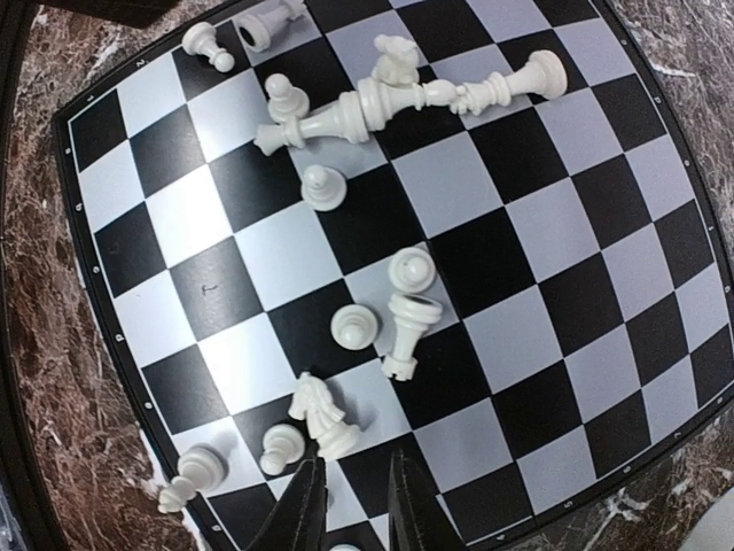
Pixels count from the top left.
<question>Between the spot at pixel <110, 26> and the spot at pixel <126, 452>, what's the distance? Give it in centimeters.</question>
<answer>~23.6cm</answer>
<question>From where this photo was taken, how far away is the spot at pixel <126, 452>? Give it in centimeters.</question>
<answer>~16.4cm</answer>
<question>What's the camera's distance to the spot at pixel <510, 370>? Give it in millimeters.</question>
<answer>~136mm</answer>
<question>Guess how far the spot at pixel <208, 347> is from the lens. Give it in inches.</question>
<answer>~5.6in</answer>
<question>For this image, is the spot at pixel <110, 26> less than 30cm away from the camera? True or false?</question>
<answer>True</answer>
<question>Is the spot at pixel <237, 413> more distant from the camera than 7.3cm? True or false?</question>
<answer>True</answer>
